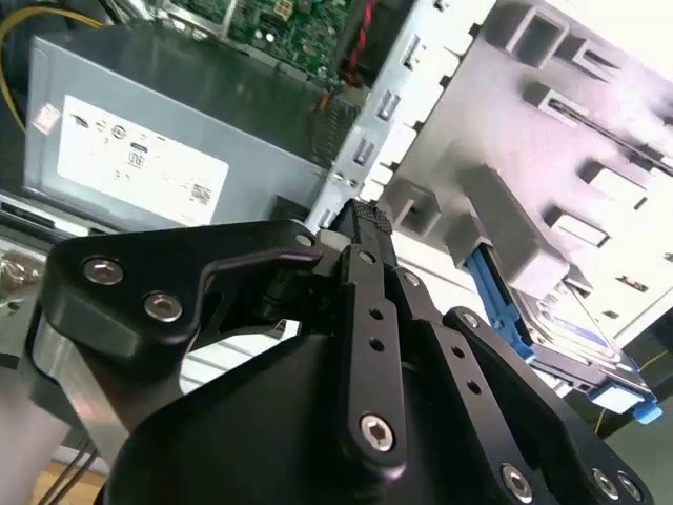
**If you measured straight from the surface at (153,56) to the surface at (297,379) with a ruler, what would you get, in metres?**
0.210 metres

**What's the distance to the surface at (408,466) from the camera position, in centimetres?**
6.7 centimetres

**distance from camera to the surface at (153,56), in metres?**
0.219 metres

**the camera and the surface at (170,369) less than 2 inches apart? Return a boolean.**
false

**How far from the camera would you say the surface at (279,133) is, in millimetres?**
212 millimetres

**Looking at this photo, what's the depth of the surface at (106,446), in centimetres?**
6.4 centimetres

